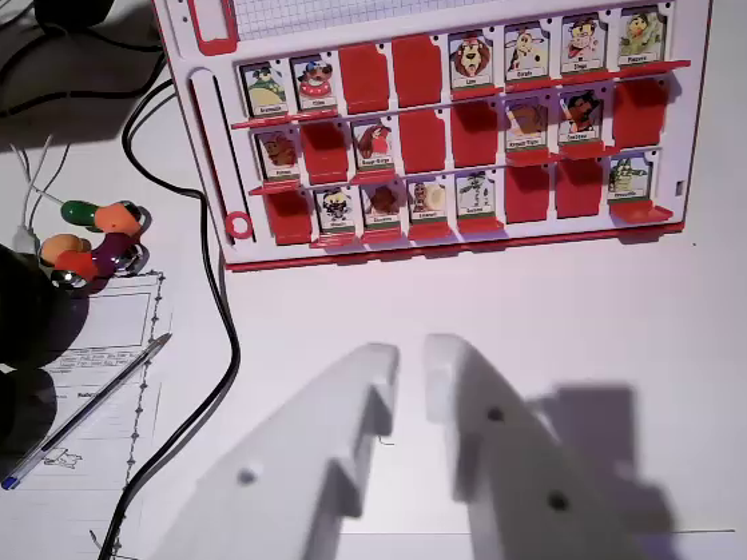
- Ignore everything else; how wide is the red board at (362, 63)? [millimeters] Tell me briefly.
- It's about 27 mm across.
- How far is it from the red board at (362, 63) over to the pen at (107, 390)? [millimeters] Tell me briefly.
- Around 270 mm, point to point.
